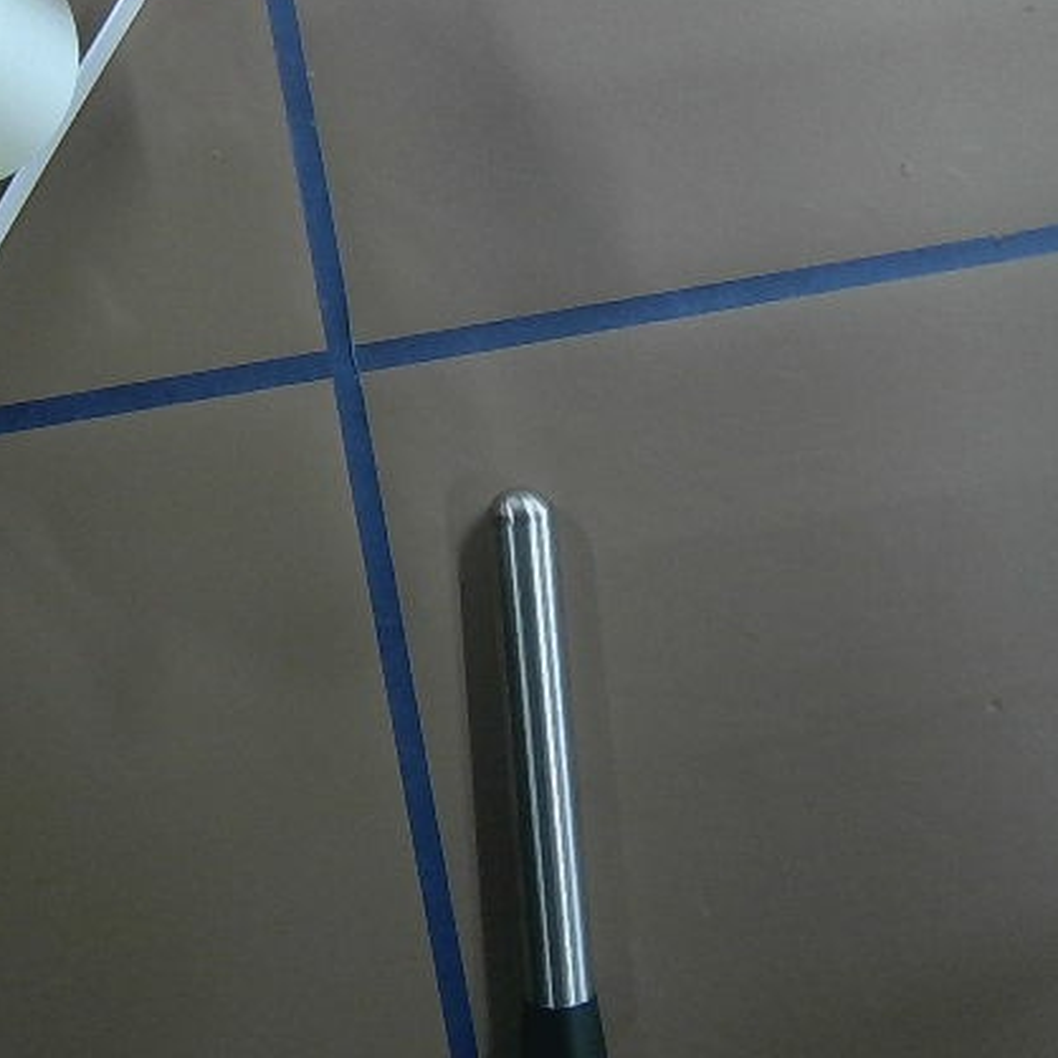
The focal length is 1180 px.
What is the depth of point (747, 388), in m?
0.412
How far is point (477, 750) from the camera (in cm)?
41.4
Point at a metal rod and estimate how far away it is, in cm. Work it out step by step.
Location: (535, 641)
Opposite edges: (518, 491), (562, 1006)
Size in the image = √((562 − 518)² + (1006 − 491)²) = 517 px
Real size ≈ 17.3 cm
Distance from the camera = focal length × real size ÷ size in the image = 1180 × 17.3 ÷ 517 = 39.5 cm
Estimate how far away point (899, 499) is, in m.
0.413
